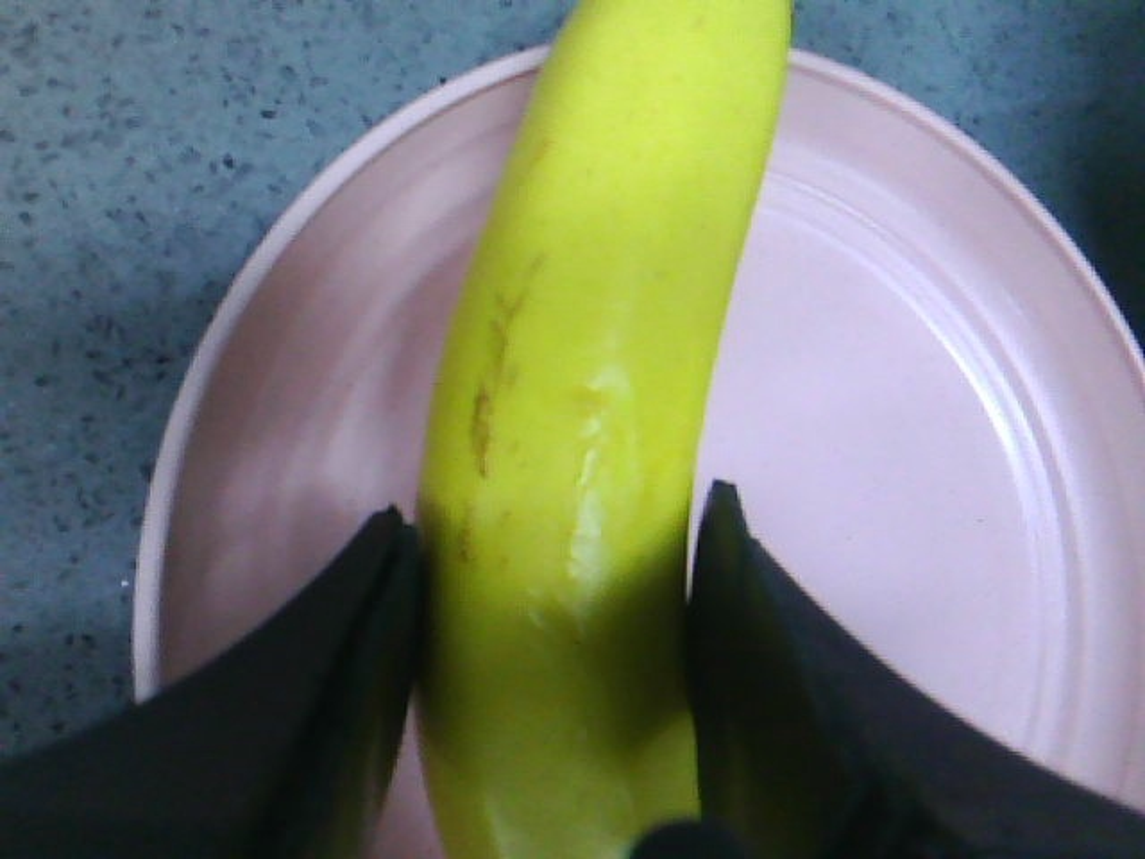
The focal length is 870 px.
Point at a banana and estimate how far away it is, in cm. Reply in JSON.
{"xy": [566, 412], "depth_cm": 11.0}
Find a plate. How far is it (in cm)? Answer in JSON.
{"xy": [924, 428], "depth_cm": 19.1}
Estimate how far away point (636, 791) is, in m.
0.111
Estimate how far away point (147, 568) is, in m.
0.120
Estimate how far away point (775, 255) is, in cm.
18.8
